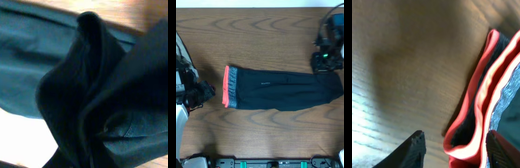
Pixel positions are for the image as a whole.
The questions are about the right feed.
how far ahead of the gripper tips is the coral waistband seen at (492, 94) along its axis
0.064m.
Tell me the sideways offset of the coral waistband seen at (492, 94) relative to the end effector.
0.038m right.
